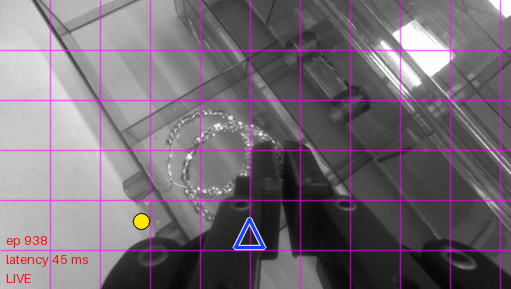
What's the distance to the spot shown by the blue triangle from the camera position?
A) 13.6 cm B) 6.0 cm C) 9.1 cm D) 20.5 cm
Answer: B
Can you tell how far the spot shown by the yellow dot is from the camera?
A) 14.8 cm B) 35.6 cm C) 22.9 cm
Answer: A
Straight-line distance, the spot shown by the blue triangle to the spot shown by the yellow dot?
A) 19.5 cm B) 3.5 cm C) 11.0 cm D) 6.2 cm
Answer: C
